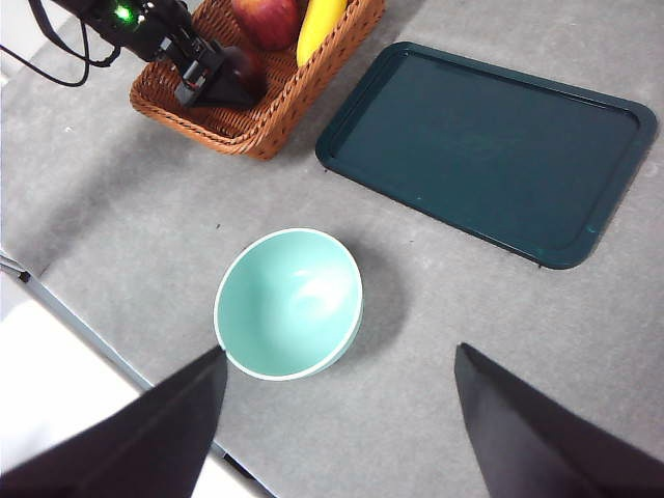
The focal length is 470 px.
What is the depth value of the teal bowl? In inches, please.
16.1 inches
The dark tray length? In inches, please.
10.5 inches
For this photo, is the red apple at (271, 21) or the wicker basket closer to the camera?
the wicker basket
